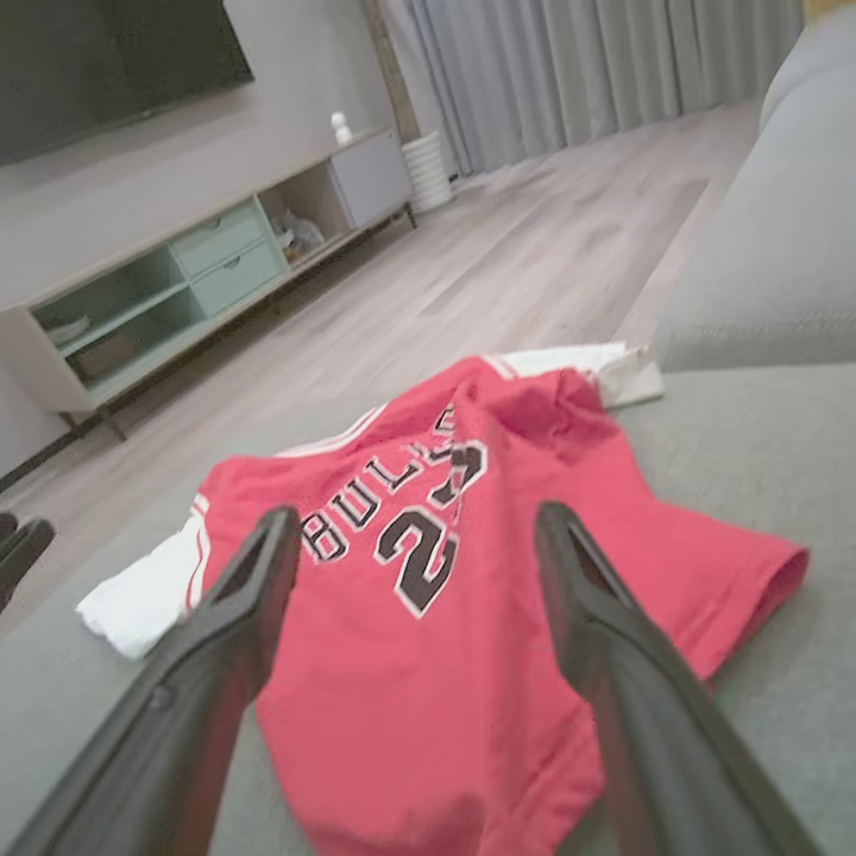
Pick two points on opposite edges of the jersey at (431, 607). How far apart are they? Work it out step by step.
True size ≈ 25.5 cm
Edge pixels: (278, 775), (608, 415)
Size in the image = √((608 − 278)² + (775 − 415)²) = 488 px
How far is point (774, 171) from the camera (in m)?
0.732
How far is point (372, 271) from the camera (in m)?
2.593
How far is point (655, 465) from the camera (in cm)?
32.8
